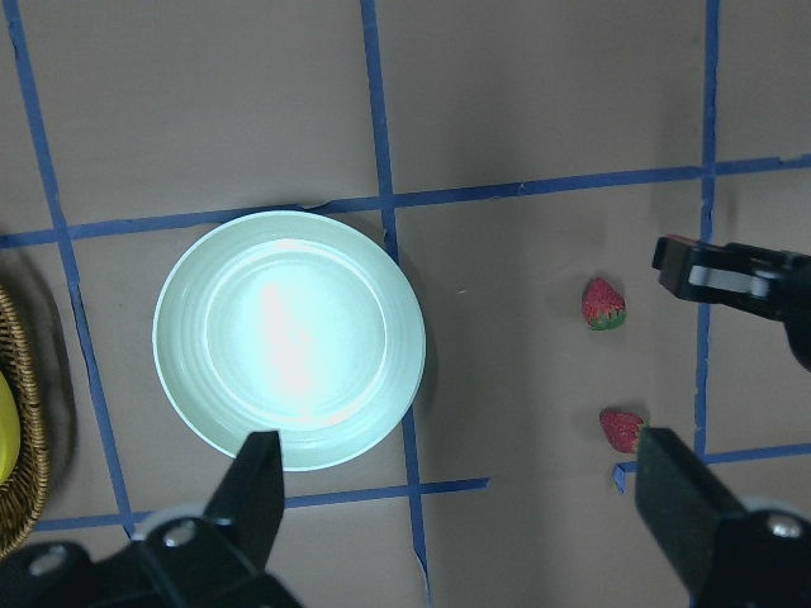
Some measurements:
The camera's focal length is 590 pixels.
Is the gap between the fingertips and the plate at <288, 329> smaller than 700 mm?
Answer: Yes.
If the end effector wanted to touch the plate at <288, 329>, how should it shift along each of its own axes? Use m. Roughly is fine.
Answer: Left: 0.12 m, down: 0.04 m, forward: 0.29 m.
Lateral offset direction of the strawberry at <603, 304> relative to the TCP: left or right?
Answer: Right.
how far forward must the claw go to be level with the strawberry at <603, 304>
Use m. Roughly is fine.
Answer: 0.28 m.
